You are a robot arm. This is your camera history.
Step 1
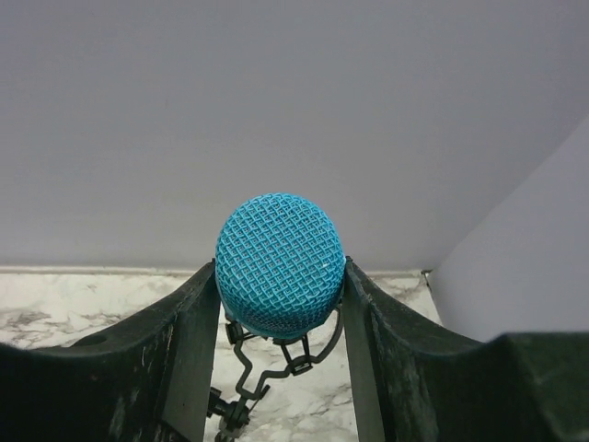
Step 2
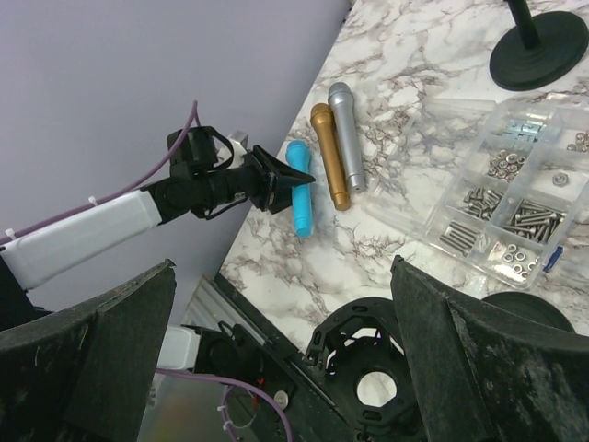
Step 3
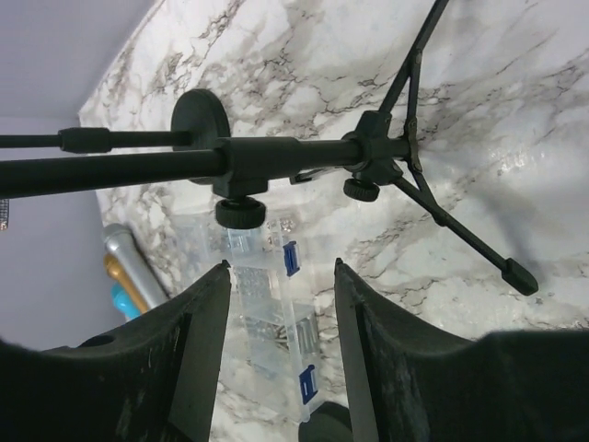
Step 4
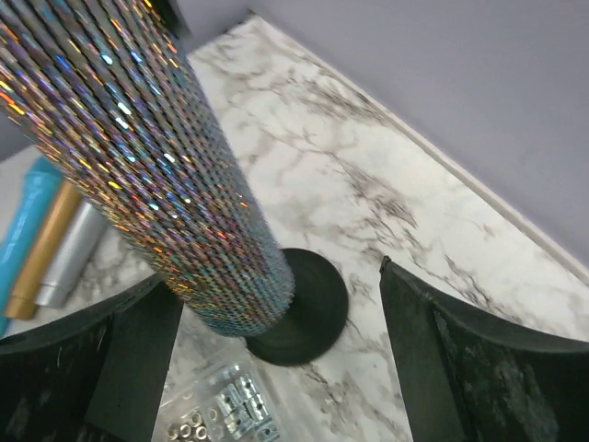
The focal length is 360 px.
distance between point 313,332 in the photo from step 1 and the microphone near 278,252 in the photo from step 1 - 20.3 inches
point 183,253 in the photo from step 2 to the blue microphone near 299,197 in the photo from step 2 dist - 13.5 inches
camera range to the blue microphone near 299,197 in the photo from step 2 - 24.2 inches
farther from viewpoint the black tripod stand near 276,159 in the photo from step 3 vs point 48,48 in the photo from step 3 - point 48,48 in the photo from step 3
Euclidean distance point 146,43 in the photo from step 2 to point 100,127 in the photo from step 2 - 6.8 inches
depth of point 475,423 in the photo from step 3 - 1.6 inches
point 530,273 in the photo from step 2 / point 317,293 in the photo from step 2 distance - 12.4 inches
